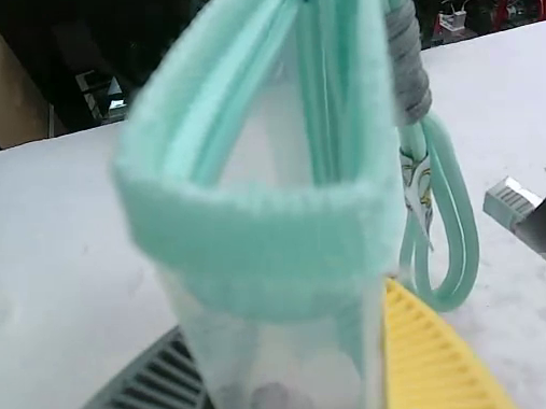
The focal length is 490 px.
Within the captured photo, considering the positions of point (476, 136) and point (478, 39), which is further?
point (478, 39)

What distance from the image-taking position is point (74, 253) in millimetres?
342

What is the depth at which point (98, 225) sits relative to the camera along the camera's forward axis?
36.0 centimetres

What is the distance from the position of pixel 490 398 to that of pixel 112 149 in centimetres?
38.5

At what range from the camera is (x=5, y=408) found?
0.26 meters

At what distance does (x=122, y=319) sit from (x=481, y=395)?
23.3cm

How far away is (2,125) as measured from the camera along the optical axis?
3.317 feet

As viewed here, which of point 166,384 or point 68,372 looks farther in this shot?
point 68,372

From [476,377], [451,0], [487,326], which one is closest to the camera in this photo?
[476,377]

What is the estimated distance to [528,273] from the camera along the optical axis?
0.916ft

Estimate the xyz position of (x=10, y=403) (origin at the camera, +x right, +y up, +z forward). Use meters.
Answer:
(-0.141, -0.106, 0.264)

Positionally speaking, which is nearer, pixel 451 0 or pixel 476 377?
pixel 476 377

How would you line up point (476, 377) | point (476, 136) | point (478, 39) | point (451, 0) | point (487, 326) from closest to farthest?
point (476, 377)
point (487, 326)
point (476, 136)
point (478, 39)
point (451, 0)

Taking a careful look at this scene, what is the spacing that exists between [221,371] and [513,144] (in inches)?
12.63

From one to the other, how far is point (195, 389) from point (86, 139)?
1.236ft

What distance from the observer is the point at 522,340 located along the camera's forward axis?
250 millimetres

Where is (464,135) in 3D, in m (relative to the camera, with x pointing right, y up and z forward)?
(0.151, 0.055, 0.382)

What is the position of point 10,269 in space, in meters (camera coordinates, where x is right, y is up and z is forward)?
(-0.180, -0.045, 0.338)

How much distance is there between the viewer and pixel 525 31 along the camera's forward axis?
0.49 m

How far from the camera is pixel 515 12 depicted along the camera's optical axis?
177.0 centimetres

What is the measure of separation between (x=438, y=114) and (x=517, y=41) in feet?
0.49

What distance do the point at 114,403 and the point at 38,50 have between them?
1399 mm

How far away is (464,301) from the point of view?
27.0 centimetres
